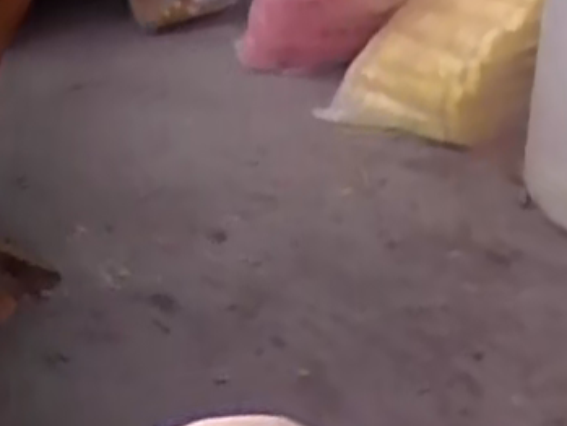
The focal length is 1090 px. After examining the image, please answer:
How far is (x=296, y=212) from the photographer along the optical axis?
1412 millimetres

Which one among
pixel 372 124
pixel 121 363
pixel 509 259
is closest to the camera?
pixel 121 363

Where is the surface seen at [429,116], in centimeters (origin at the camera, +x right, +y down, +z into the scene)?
(20.5, -13.6, 154.1)

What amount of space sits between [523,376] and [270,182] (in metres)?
0.399

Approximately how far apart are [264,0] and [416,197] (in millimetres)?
352

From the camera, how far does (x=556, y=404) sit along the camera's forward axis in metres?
1.260

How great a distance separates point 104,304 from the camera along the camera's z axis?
1.328 meters

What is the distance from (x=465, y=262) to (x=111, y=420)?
48.3cm

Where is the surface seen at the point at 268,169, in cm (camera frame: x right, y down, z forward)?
(-1.9, -5.6, 142.4)

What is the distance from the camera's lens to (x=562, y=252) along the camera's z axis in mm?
1423

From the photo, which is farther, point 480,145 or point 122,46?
point 122,46

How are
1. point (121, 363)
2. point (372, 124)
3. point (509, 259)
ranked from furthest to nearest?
point (372, 124) → point (509, 259) → point (121, 363)

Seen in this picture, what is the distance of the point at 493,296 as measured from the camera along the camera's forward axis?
1365 mm

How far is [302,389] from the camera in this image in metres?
1.271

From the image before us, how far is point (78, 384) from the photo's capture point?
1249 mm

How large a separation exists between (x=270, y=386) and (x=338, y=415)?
3.33 inches

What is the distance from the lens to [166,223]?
1392 millimetres

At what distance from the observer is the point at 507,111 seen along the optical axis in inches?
59.31

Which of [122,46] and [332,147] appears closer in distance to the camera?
[332,147]

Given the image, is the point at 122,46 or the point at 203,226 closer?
the point at 203,226

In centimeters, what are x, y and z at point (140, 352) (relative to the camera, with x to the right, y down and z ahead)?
(-16.8, 16.3, 128.2)

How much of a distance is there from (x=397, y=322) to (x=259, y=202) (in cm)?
26.2

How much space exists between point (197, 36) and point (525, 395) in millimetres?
791
